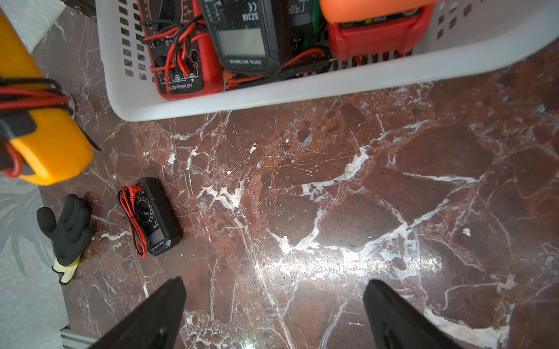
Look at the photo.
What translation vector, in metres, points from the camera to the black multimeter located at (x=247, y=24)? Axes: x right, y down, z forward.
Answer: (-0.018, -0.100, 0.139)
